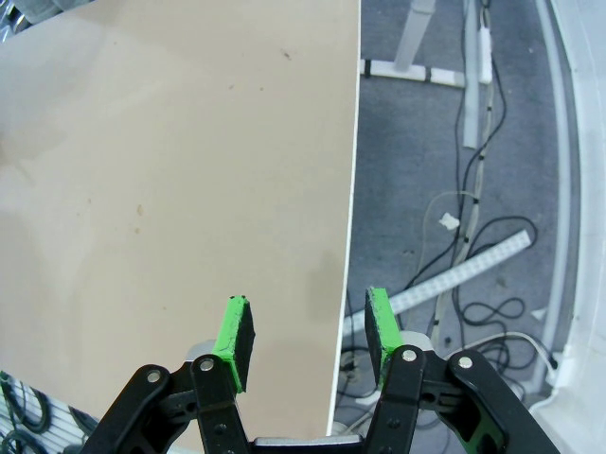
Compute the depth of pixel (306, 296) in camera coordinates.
32.6 centimeters

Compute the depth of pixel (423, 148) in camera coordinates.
115.6 centimeters

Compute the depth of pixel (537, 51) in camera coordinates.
108.0 centimeters

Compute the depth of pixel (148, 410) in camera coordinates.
8.4 centimeters

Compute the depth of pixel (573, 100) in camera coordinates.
102.2 centimeters

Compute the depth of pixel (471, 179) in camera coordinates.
113.7 centimeters

